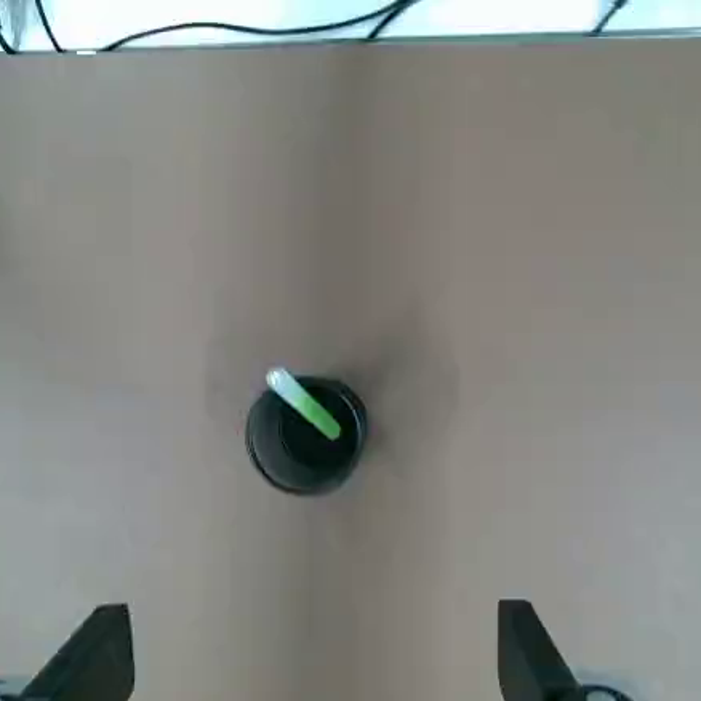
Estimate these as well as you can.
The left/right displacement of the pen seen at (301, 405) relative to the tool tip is 3.1 cm to the left.
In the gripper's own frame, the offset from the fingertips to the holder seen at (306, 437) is 3.4 cm to the left, 3.4 cm down and 38.1 cm forward.
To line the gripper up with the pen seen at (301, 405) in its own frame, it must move 0.5 cm up.
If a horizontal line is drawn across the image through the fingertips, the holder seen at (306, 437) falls above it.
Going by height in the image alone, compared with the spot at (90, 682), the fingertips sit higher.
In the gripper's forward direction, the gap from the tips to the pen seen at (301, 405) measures 30.6 cm.
